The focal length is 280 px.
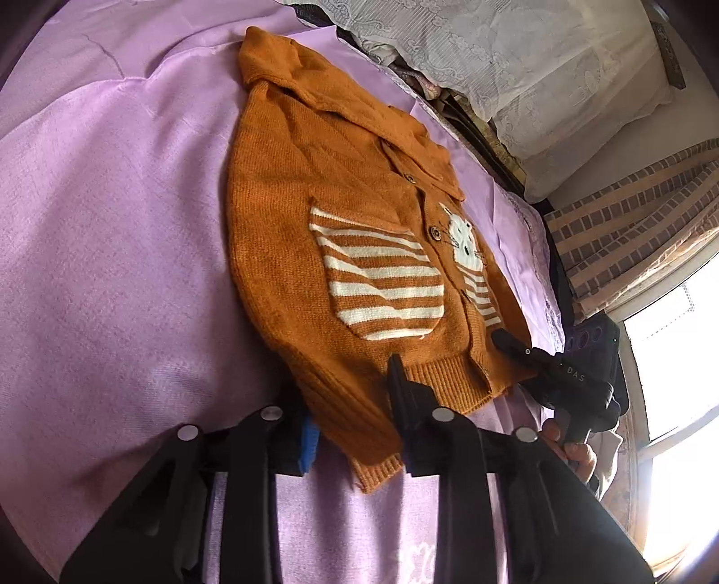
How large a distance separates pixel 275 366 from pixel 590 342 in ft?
1.069

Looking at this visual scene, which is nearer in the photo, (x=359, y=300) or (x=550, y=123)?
(x=359, y=300)

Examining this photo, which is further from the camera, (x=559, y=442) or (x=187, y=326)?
(x=559, y=442)

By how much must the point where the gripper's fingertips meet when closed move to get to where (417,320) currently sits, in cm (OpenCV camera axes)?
(3.5, -2.0, 2.7)

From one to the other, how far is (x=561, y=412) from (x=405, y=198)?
264mm

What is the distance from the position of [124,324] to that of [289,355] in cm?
6.0

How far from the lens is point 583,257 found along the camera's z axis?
65.3 cm

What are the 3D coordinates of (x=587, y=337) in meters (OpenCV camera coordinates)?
(0.270, 0.050, 0.238)

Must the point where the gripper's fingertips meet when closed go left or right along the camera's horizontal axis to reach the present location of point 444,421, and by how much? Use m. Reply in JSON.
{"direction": "right", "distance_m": 0.026}

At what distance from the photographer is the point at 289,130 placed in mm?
164

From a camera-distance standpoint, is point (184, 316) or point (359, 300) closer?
point (184, 316)

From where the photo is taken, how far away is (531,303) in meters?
0.462

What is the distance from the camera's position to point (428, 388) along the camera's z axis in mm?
96

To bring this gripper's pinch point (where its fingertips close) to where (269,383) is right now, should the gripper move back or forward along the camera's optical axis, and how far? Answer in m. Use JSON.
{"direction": "back", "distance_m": 0.035}

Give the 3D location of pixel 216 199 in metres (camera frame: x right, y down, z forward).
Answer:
(-0.064, -0.043, 0.109)

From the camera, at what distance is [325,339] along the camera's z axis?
0.113 meters

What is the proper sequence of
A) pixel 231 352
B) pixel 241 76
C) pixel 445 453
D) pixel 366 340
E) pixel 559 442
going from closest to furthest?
1. pixel 445 453
2. pixel 231 352
3. pixel 366 340
4. pixel 241 76
5. pixel 559 442

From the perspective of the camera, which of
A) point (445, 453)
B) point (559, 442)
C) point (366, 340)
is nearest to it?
point (445, 453)

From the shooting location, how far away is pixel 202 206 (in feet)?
0.340

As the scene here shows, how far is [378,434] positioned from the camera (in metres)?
0.084

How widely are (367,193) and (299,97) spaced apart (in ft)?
0.364

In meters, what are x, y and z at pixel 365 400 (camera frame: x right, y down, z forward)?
(0.003, 0.036, 0.089)

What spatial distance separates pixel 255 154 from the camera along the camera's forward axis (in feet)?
0.432

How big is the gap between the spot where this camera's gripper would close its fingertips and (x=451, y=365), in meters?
0.068

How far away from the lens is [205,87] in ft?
0.427

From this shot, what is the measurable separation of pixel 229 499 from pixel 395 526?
88 millimetres

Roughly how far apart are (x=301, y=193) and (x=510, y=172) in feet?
2.986
